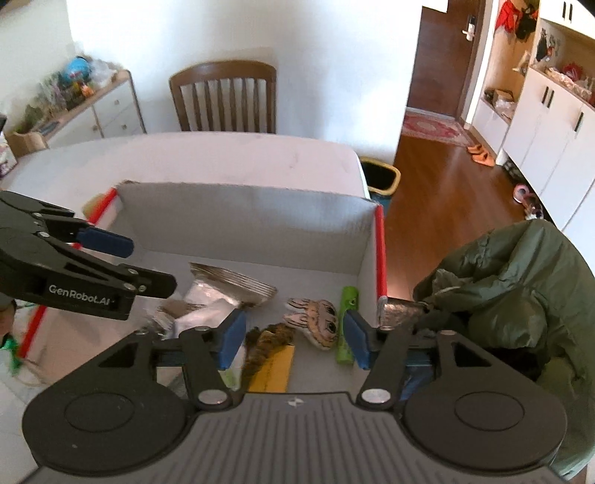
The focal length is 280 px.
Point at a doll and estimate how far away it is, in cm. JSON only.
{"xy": [316, 318], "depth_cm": 24.7}
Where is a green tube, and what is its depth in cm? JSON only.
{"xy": [349, 297], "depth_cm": 27.5}
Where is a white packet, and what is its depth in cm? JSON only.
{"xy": [201, 315], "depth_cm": 20.0}
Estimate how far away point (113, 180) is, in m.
0.44
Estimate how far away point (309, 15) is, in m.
0.79
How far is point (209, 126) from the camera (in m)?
1.11
